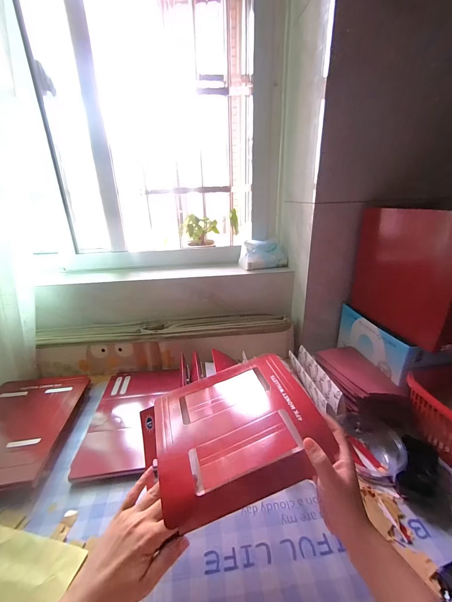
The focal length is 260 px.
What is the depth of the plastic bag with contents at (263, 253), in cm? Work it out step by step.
Opposite edges: (238, 261), (287, 257)
Real size ≈ 14.8 cm
Size in the image = sqrt((287 - 238)^2 + (261 - 257)^2) = 49 px
Depth = focal length * real size / size in the image = 260 * 14.8 / 49 = 78.5 cm
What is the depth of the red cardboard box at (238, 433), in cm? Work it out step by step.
Opposite edges: (146, 467), (309, 397)
Real size ≈ 26.3 cm
Size in the image = sqrt((309 - 146)^2 + (467 - 397)^2) = 177 px
Depth = focal length * real size / size in the image = 260 * 26.3 / 177 = 38.6 cm
